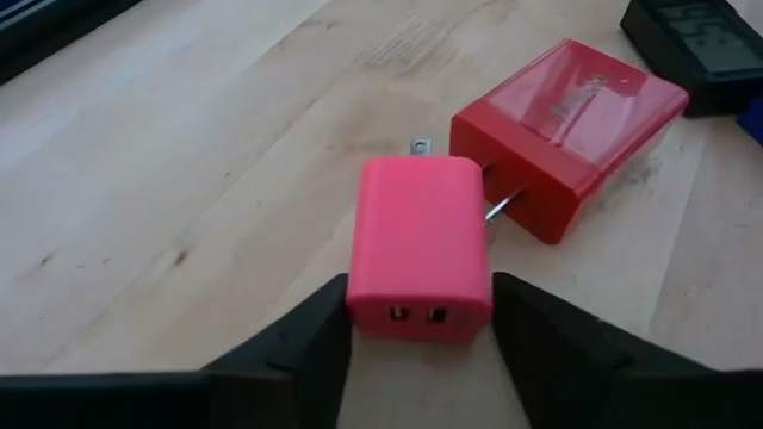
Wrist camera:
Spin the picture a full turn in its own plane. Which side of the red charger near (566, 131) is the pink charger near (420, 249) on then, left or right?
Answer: left
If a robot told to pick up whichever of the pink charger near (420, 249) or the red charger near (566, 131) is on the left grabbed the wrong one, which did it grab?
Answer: the red charger
